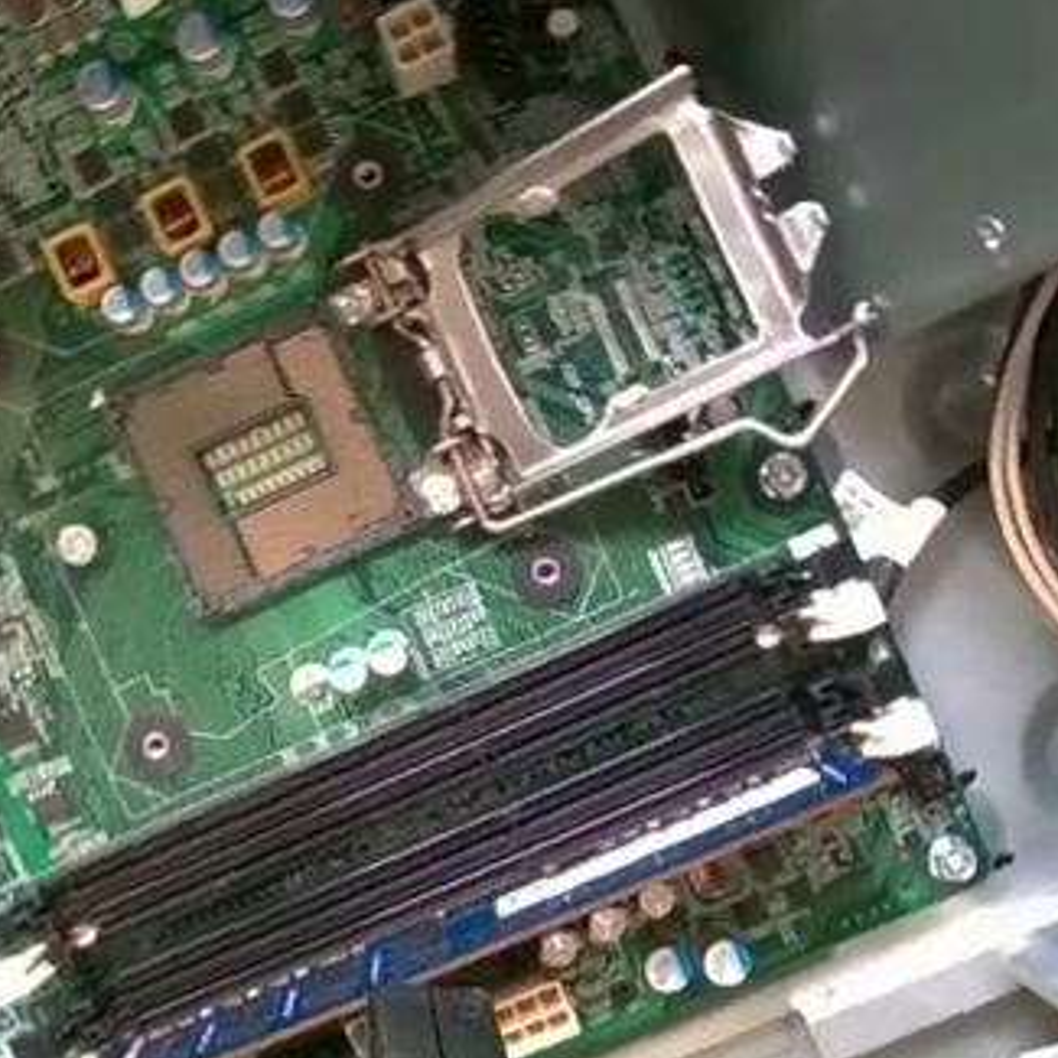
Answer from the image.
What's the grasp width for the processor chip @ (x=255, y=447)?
roughly 38 millimetres

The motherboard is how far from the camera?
229 millimetres from the camera.

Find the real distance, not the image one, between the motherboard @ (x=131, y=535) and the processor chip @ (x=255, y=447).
Just about 27 millimetres.

